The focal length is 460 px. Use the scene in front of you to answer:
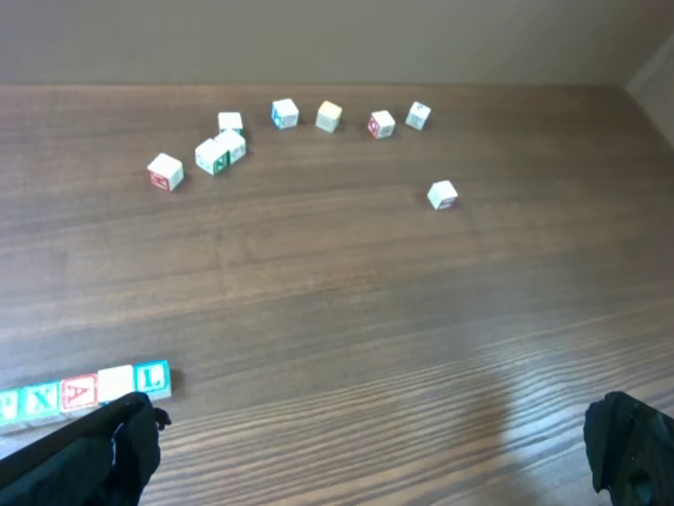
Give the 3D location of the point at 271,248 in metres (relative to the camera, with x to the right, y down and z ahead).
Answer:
(-0.082, -0.006, 0.594)

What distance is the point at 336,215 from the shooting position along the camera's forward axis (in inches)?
25.19

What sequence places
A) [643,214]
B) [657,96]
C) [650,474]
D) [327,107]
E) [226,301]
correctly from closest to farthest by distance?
1. [650,474]
2. [226,301]
3. [327,107]
4. [643,214]
5. [657,96]

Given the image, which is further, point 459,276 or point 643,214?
point 643,214

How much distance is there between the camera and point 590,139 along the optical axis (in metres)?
0.85

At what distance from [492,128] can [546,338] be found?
401 mm

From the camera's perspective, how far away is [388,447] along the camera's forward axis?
1.615 feet

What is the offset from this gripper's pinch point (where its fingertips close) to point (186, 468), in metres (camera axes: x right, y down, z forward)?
(-0.152, 0.174, 0.357)

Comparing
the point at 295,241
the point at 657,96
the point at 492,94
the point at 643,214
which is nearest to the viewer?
the point at 295,241

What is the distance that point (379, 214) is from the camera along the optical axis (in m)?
0.66

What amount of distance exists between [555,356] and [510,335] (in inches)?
2.68

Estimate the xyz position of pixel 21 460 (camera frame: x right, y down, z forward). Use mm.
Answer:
(-45, 30, 69)

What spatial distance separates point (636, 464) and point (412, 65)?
31.74 inches

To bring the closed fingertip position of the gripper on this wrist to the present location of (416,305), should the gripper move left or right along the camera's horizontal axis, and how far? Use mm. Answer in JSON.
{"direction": "right", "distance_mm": 96}

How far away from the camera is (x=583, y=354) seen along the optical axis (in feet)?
1.96

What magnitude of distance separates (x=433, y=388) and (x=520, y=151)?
1.572 feet

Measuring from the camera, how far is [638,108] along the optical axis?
0.95 metres

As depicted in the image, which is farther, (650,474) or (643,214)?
(643,214)

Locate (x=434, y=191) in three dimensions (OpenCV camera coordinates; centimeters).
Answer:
(14.7, -9.1, 67.1)

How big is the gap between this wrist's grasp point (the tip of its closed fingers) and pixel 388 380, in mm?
454

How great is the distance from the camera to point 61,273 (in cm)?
53.1

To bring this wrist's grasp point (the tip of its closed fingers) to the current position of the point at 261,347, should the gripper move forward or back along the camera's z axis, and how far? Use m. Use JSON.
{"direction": "forward", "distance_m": 0.431}

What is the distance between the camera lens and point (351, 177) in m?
0.68

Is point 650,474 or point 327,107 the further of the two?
point 327,107

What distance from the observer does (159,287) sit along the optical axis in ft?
1.78

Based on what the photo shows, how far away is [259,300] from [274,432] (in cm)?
15.2

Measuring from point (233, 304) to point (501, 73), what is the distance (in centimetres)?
67.8
